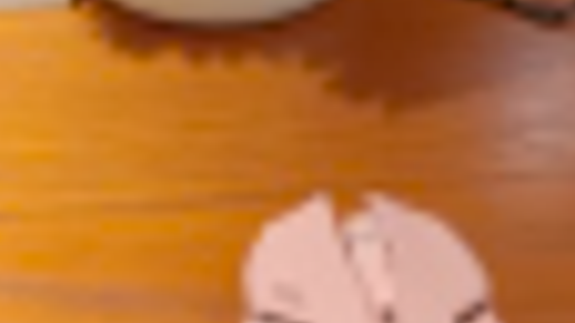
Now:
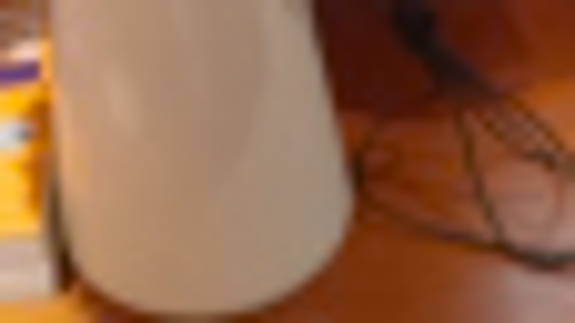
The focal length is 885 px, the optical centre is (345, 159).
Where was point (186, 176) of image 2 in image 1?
out of view
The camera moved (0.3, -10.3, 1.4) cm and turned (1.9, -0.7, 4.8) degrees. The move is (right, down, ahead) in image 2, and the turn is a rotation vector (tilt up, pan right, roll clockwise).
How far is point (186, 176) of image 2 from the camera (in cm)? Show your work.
In image 1: out of view, so can't triangulate
Depth ≈ 32.1 cm
